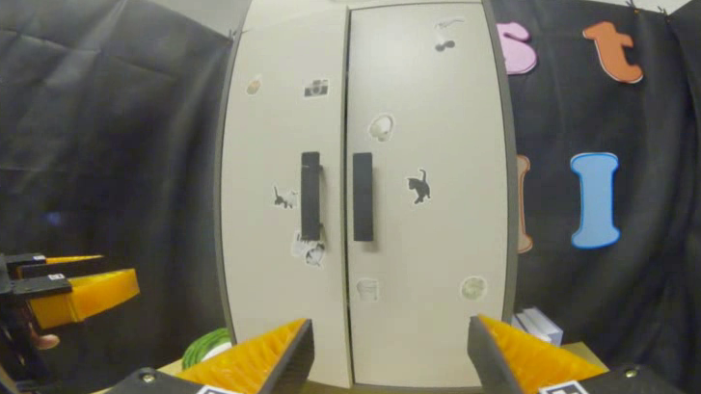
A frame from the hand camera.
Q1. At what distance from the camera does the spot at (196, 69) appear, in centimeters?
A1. 95.2 cm

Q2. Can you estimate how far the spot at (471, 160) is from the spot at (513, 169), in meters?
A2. 0.070 m

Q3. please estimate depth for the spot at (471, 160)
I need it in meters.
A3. 0.439 m

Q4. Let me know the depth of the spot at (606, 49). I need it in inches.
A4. 24.9 in

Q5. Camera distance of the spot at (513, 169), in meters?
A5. 0.429 m

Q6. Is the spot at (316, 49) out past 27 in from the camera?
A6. No

